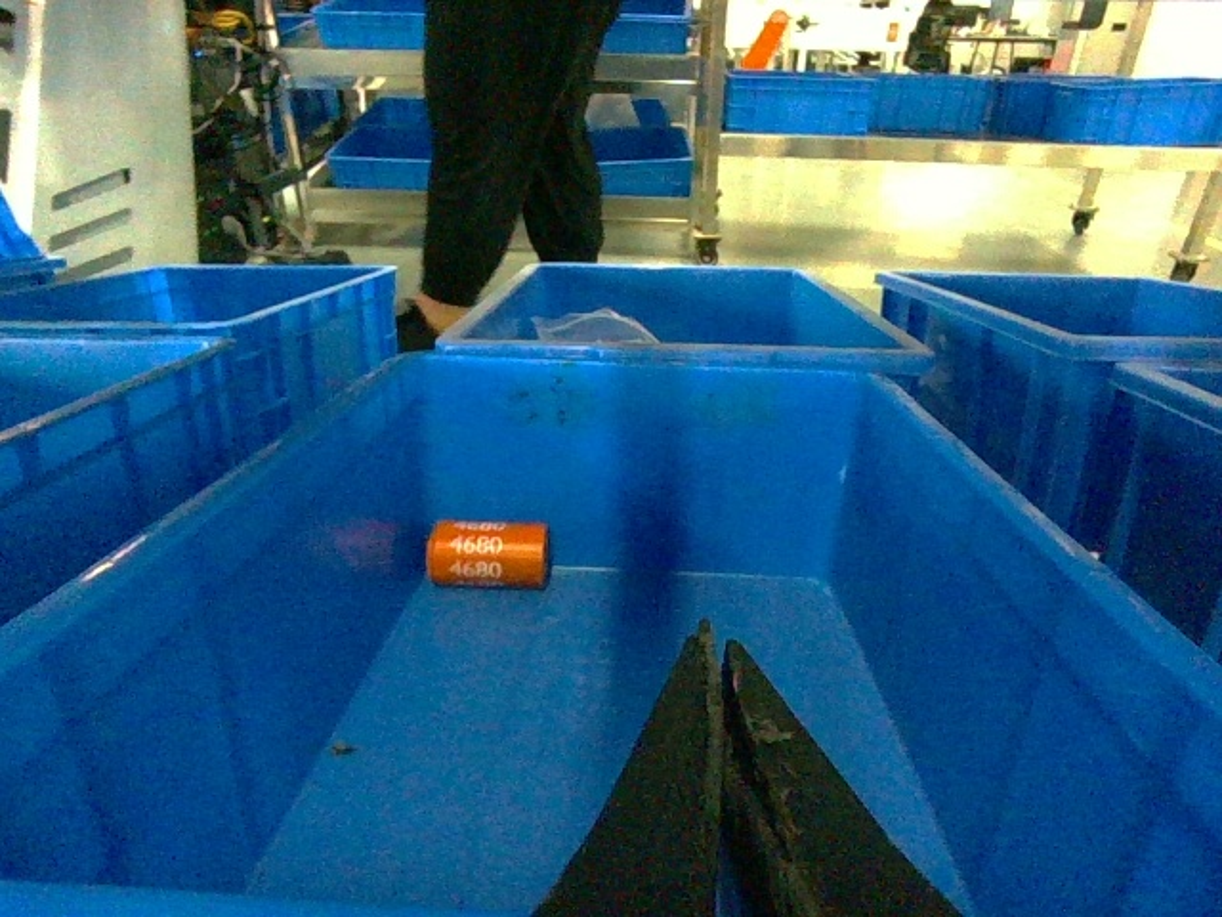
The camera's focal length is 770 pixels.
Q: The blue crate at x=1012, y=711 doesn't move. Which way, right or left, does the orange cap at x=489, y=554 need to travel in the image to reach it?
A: right
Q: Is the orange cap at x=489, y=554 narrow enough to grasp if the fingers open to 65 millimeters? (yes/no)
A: yes
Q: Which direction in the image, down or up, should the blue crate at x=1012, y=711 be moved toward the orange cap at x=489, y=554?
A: up
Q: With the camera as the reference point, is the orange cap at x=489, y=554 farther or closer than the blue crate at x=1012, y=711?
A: farther
